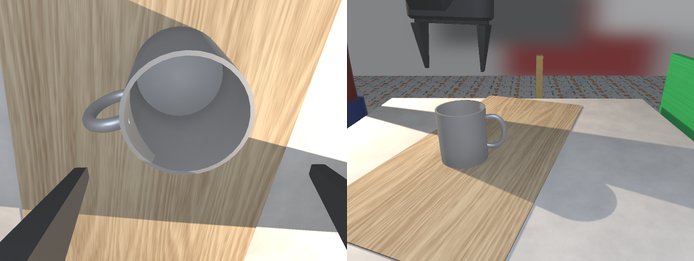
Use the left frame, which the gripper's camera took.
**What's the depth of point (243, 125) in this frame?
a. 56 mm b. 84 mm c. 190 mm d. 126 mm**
c

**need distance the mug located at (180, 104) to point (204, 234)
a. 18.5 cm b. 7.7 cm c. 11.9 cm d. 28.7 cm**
a

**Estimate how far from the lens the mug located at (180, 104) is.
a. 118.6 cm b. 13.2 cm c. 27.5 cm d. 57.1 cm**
c

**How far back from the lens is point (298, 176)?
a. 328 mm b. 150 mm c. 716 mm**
a

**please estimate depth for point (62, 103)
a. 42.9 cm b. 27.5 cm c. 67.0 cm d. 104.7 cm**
b

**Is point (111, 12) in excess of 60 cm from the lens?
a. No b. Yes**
a

